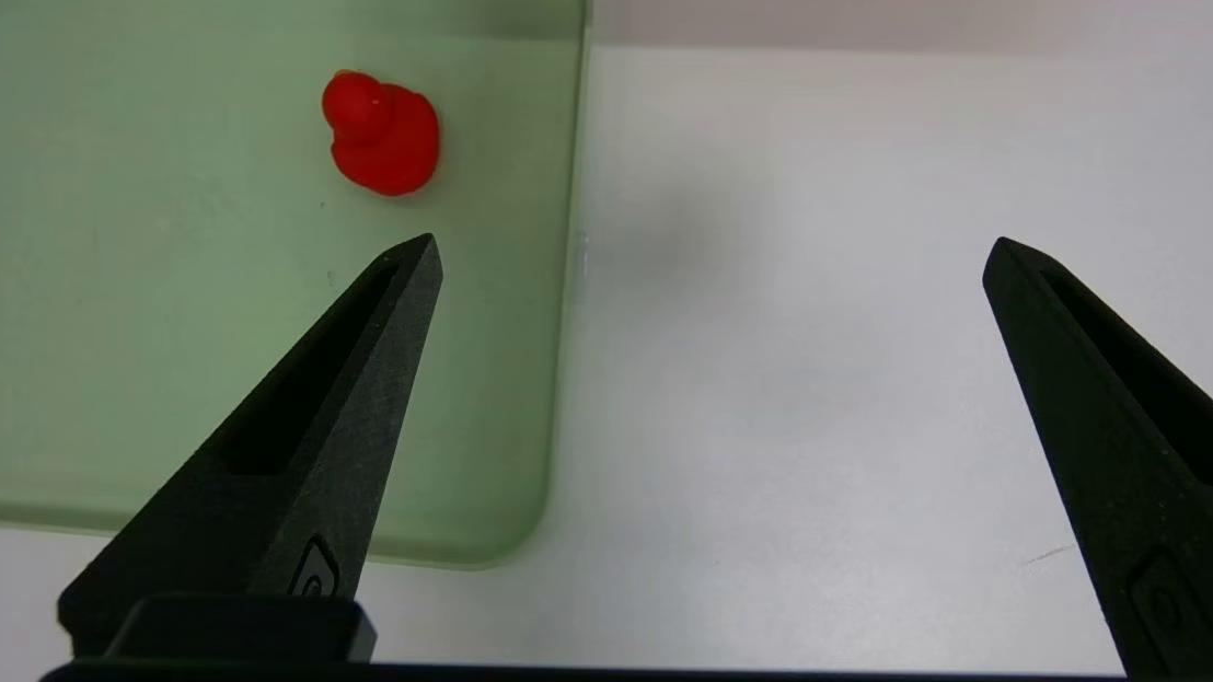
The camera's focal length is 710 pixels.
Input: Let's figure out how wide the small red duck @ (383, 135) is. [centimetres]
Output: I'd say 4.5 centimetres.
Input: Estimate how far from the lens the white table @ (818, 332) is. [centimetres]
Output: Estimated at 29.8 centimetres.
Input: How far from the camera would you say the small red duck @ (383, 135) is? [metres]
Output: Maybe 0.285 metres.
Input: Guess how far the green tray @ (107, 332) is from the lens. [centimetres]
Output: Roughly 31.3 centimetres.
